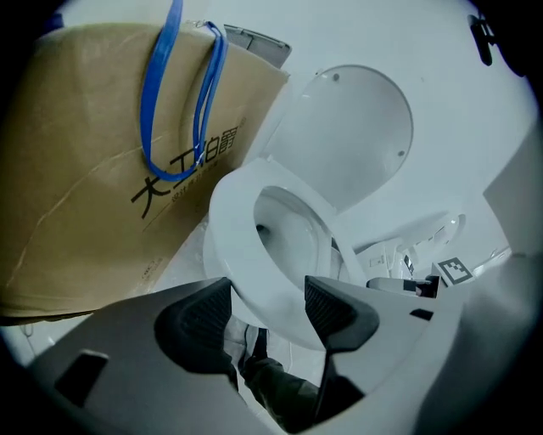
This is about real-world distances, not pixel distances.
[request] How far is it from the spot at pixel column 263, row 110 over to the spot at pixel column 385, row 272? No need to be exact.
[reply] ~110 cm.
[request] Hey, which is nearer the camera, the spot at pixel column 389, row 205 or the spot at pixel column 314, row 141?
[reply] The spot at pixel column 314, row 141.
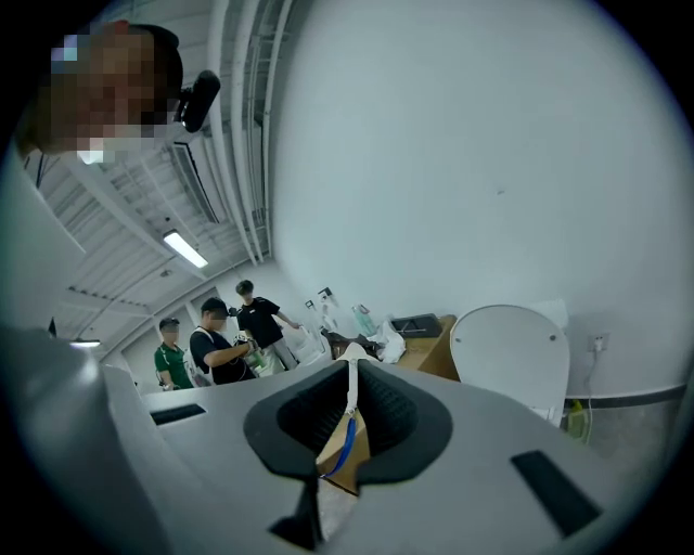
[request] How far is it from the spot at pixel column 278, row 350 over to the spot at pixel column 207, row 348? No need to be exact.
[reply] ~149 cm.
[request] Hey, which is nearer the camera, the spot at pixel column 296, row 146 or the spot at pixel column 444, row 348?
[reply] The spot at pixel column 444, row 348.
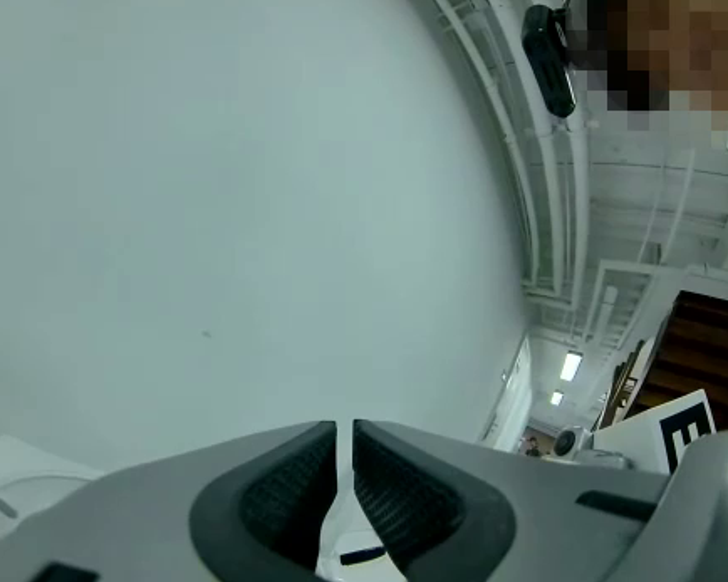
[request] How far is it from the spot at pixel column 386, row 81 over to the spot at pixel column 525, row 284? No need to be exact.
[reply] ~211 cm.
[request] Hey, which is nearer the camera, the spot at pixel column 386, row 81 or the spot at pixel column 576, row 205?
[reply] The spot at pixel column 386, row 81.
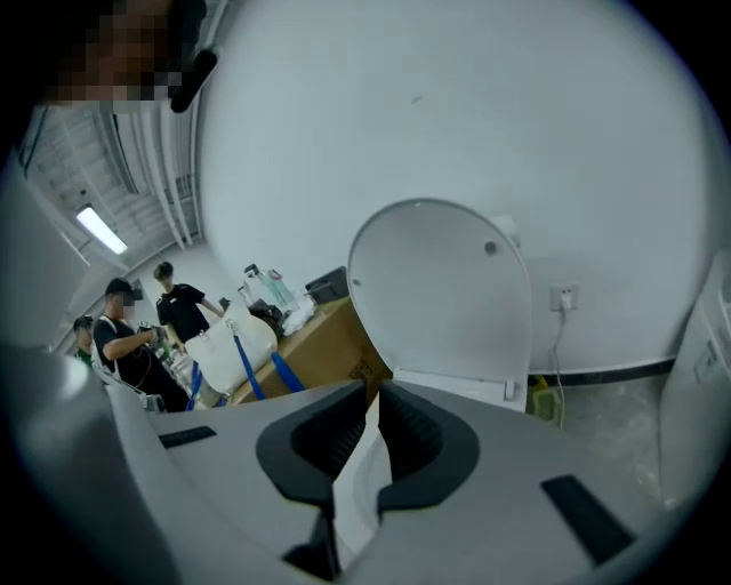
[request] How far is it from the spot at pixel column 304, row 185 over to the spot at pixel column 463, row 411? No need to be exact.
[reply] ~82 cm.
[request] Hey, which is nearer the camera, the spot at pixel column 463, row 411 or the spot at pixel column 511, row 354?
[reply] The spot at pixel column 463, row 411.
